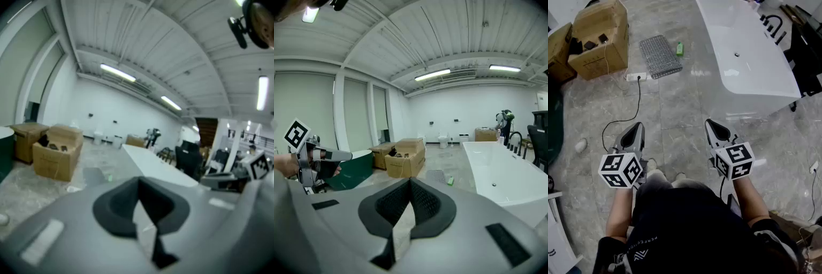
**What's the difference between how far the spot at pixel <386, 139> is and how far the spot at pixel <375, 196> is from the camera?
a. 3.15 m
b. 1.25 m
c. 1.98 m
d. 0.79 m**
a. 3.15 m

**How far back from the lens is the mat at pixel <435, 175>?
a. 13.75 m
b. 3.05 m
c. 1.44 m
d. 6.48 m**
c. 1.44 m

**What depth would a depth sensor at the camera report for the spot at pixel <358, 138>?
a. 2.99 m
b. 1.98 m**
b. 1.98 m

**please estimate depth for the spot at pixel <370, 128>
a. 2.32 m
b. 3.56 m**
a. 2.32 m

